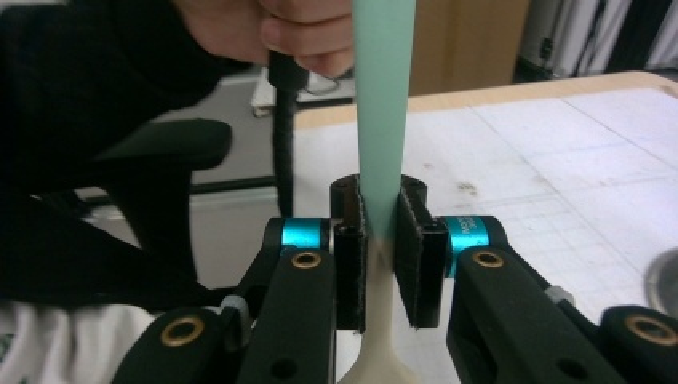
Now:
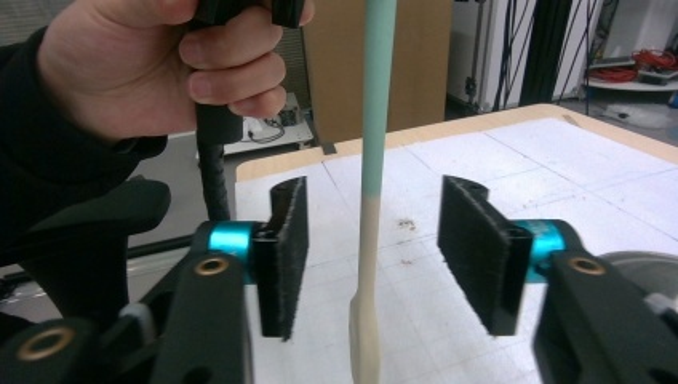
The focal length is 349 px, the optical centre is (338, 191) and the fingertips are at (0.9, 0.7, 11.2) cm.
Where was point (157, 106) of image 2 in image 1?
[238, 35]
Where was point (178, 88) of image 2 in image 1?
[256, 24]
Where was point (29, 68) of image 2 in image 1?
out of view
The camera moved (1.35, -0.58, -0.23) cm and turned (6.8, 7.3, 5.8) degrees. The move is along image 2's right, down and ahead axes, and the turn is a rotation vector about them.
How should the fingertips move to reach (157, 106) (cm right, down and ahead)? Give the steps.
Match in image 1: (238, 35)
Lens distortion: small
Without the rotation = (238, 35) rotated by (-6.8, -7.3, -5.8) degrees = (180, 89)
Parallax in x = 180 - 157 = 23 px
Pixels from centre = 180 - 338 = -158 px
Depth = (focal length · move right - pixels from centre · move ahead) / parallax = (349 · 1.35 - (-158) · (-0.23)) / 23 = (471.15 - 36.34) / 23 = 434.81 / 23 = 18.9 cm
Right of the camera = (x - centre x) · depth / focal length = (157 - 338) · 18.9 / 349 = -9.8 cm
Down from the camera = (y - centre y) · depth / focal length = (106 - 191) · 18.9 / 349 = -4.6 cm
From the fingertips = (right, down, depth) - fingertips = (-9.8, -4.6, 18.9) - (0.9, 0.7, 11.2) = (-10.7, -5.3, 7.7) cm
If I closed now, would that point be between the fingertips? no
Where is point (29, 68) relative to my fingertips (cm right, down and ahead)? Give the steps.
Match in image 1: out of view, so can't triangulate
Depth ≈ 15.3 cm
Right of the camera ≈ -13.7 cm
Down from the camera ≈ -5.5 cm
From the fingertips = (right, down, depth) - fingertips = (-13.7, -5.5, 15.3) - (0.9, 0.7, 11.2) = (-14.6, -6.2, 4.1) cm
If I closed now, would that point be between the fingertips? no
